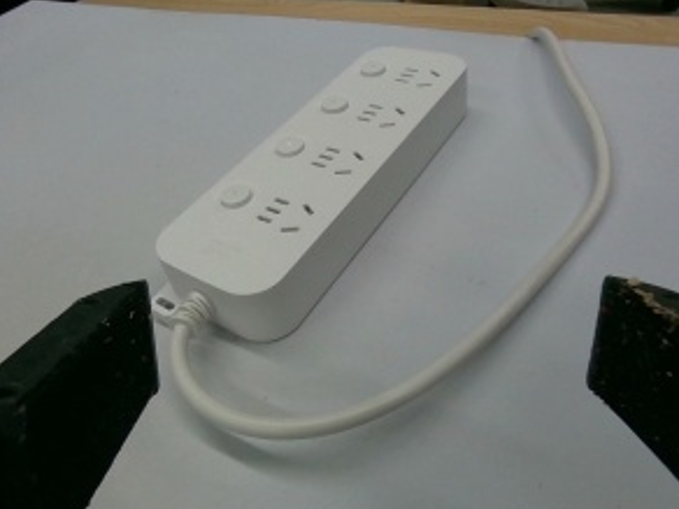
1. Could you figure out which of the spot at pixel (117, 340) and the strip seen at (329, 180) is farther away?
The strip seen at (329, 180)
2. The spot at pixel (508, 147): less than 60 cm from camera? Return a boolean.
True
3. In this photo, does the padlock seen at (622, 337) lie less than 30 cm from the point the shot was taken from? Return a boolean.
Not in view
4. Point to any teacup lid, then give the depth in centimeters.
No teacup lid in view
